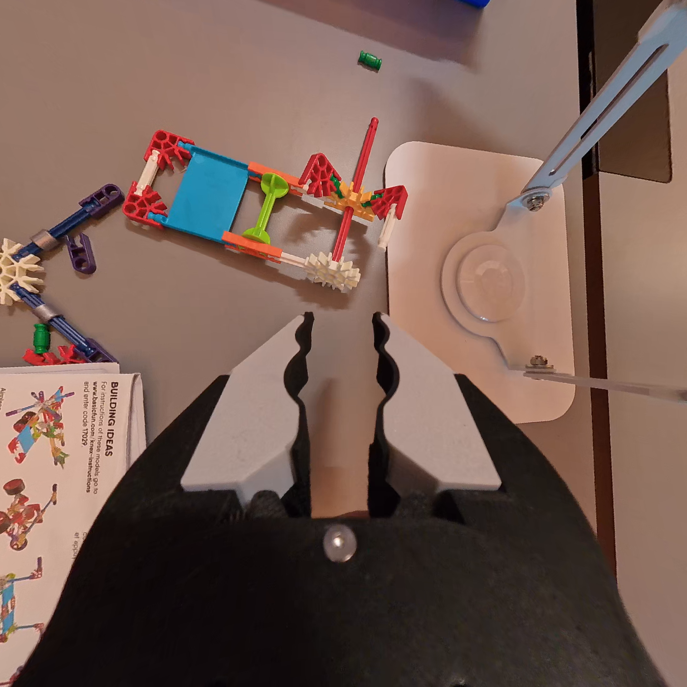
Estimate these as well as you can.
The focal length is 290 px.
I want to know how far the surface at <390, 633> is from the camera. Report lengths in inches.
1.6 inches
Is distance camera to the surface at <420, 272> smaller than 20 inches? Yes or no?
yes
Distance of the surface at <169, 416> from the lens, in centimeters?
18.5 centimeters
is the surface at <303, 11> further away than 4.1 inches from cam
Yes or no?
yes
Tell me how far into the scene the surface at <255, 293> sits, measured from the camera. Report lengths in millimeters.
201 millimeters
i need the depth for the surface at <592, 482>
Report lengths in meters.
0.254 meters
